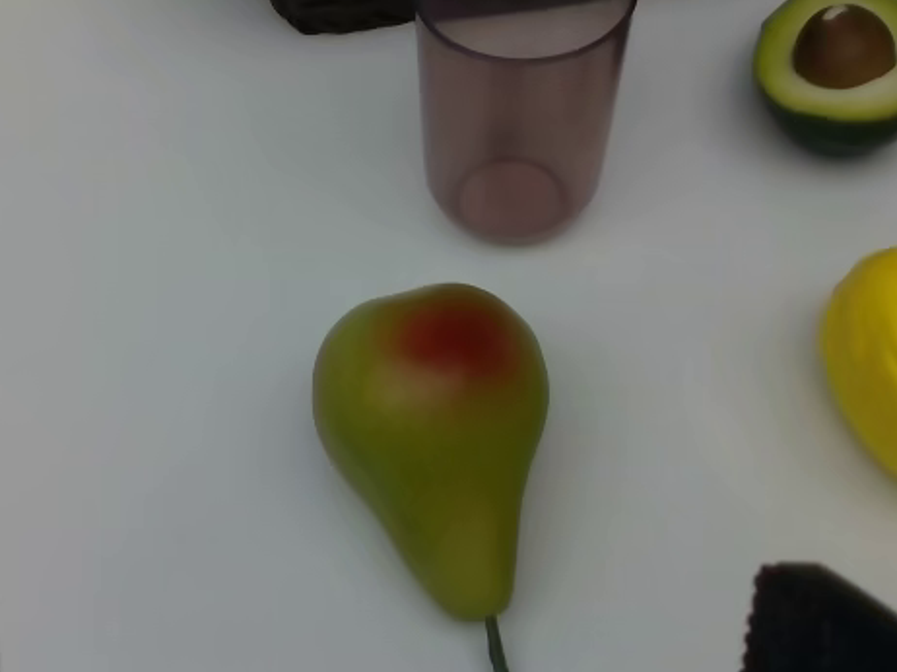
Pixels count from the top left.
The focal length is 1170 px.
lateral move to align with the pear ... 0.024 metres right.
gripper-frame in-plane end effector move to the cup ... 0.060 metres right, 0.019 metres up.
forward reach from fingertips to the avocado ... 0.316 metres.
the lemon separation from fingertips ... 0.279 metres.
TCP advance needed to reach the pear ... 0.198 metres.
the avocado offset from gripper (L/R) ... 0.176 metres right.
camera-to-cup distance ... 0.392 metres.
